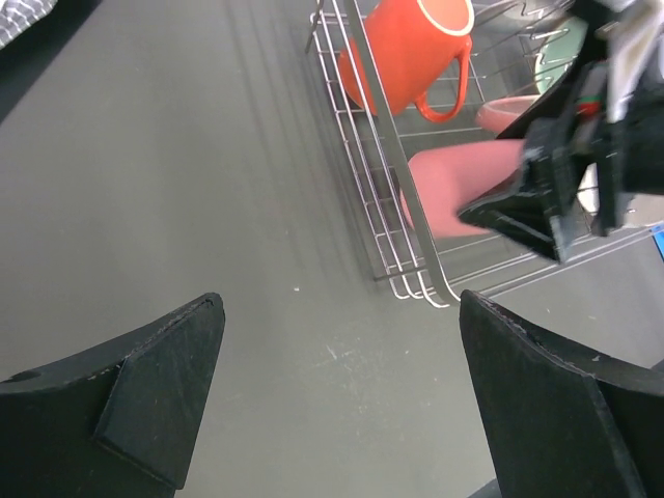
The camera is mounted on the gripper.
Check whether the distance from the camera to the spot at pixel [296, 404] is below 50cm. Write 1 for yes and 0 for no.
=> 1
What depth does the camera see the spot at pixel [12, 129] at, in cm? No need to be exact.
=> 28cm.
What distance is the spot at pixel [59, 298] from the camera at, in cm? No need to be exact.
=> 27cm.
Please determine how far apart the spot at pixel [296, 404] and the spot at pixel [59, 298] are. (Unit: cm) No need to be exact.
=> 18cm.
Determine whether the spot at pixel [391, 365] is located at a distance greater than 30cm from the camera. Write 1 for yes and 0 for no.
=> 1
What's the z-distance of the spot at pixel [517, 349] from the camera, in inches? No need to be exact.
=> 4in.
